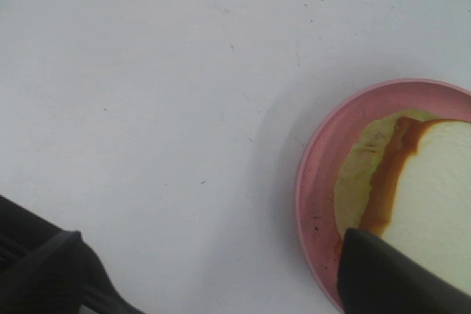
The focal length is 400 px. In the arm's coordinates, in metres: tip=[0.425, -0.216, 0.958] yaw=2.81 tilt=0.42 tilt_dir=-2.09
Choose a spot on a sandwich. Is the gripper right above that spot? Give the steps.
Sandwich: pixel (439, 195)
Where the gripper would land: (183, 205)
Offset right in the image ~ 0.184 m
Offset up in the image ~ 0.013 m
Image right, in the arm's axes = (cos(yaw), sin(yaw)) = (cos(2.81), sin(2.81)) = (-0.946, 0.326)
Image up, in the arm's axes = (-sin(yaw), cos(yaw)) = (-0.326, -0.946)
Move = offset right * image right + offset up * image up = 0.184 * (-0.946, 0.326) + 0.013 * (-0.326, -0.946) = (-0.178, 0.048) m
New position = tip + move = (0.425, -0.216) + (-0.178, 0.048) = (0.247, -0.168) m
Distance to move = sqrt((-0.178)**2 + 0.048**2) = 0.184 m
Lined up (within 0.02 m)? 0.184 >= 0.02, so no
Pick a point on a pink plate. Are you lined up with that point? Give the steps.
Pink plate: pixel (317, 179)
Where the gripper would land: (183, 205)
Offset right in the image ~ 0.112 m
Offset up in the image ~ 0.023 m
Image right, in the arm's axes = (cos(yaw), sin(yaw)) = (cos(2.81), sin(2.81)) = (-0.946, 0.326)
Image up, in the arm's axes = (-sin(yaw), cos(yaw)) = (-0.326, -0.946)
Move = offset right * image right + offset up * image up = 0.112 * (-0.946, 0.326) + 0.023 * (-0.326, -0.946) = (-0.113, 0.015) m
New position = tip + move = (0.425, -0.216) + (-0.113, 0.015) = (0.312, -0.201) m
Distance to move = sqrt((-0.113)**2 + 0.015**2) = 0.114 m
Lined up (within 0.02 m)? 0.114 >= 0.02, so no
